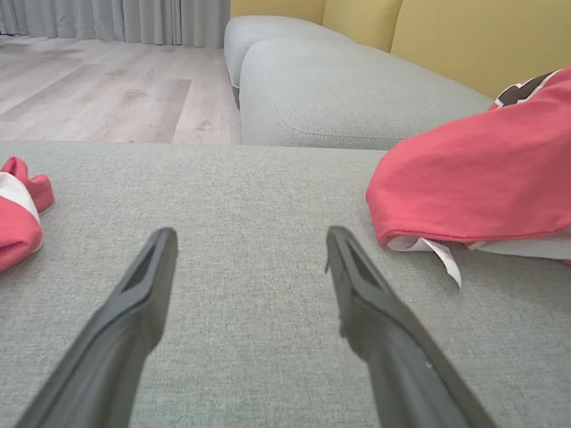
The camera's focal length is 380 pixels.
- Find the depth of point (399, 115).
Options: 68.8 cm | 106.8 cm
- 68.8 cm
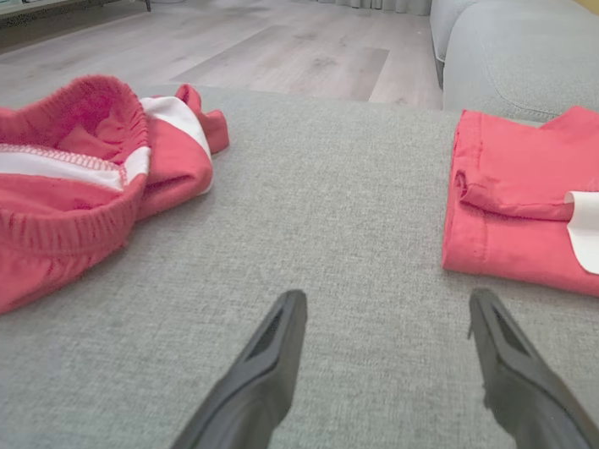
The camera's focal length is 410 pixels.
- Find the depth of point (354, 214).
Options: 14.3 cm | 21.9 cm | 9.3 cm | 33.7 cm
- 21.9 cm
